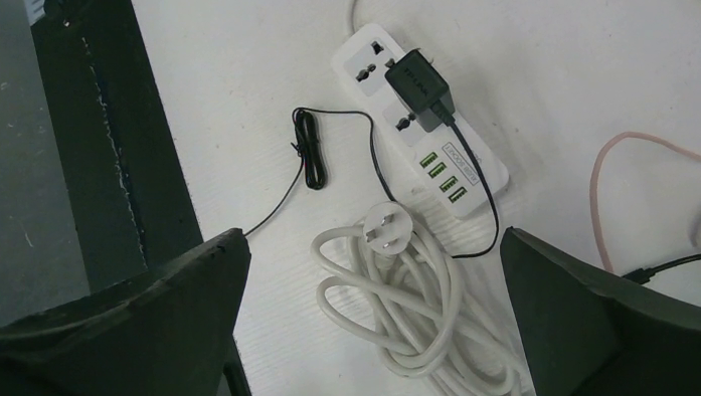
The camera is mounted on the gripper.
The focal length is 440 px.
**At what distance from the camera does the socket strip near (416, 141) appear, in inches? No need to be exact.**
12

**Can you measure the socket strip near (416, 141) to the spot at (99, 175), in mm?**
314

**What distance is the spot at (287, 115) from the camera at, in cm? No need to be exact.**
37

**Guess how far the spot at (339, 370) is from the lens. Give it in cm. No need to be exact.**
33

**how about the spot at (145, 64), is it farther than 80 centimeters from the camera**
no

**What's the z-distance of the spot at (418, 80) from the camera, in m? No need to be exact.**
0.25

